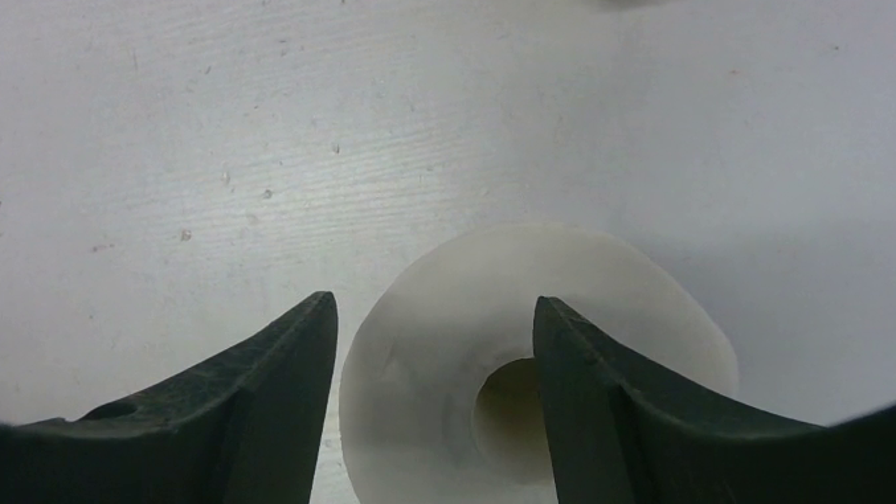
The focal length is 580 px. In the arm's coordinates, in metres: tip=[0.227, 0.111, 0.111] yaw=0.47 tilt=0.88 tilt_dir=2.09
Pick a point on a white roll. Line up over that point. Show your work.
White roll: pixel (446, 455)
Spot straight below the gripper: (435, 299)
Error right in the picture ≈ 0.003 m
Error up in the picture ≈ -0.043 m
Picture right, in the arm's axes = (cos(yaw), sin(yaw)) = (cos(0.47), sin(0.47)) = (0.892, 0.453)
Picture up, in the arm's axes = (-sin(yaw), cos(yaw)) = (-0.453, 0.892)
Move = error right × picture right + error up × picture up = 0.003 × (0.892, 0.453) + (-0.043) × (-0.453, 0.892) = (0.022, -0.037) m
New position = tip + move = (0.227, 0.111) + (0.022, -0.037) = (0.249, 0.074) m
Length of the move = √(0.022² + (-0.037)²) = 0.043 m
Lined up before the move (within 0.02 m)? 0.043 ≥ 0.02, so no
